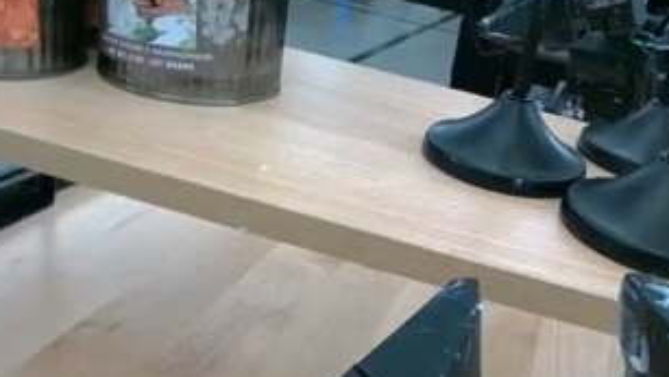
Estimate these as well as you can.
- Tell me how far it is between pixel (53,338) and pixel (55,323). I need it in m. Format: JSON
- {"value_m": 0.013}
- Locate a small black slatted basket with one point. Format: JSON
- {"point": null}
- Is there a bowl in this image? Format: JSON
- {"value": false}
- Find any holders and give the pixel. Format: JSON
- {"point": [663, 214]}
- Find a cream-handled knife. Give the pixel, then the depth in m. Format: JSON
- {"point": null, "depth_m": null}
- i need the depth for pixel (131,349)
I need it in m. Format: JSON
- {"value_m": 0.385}
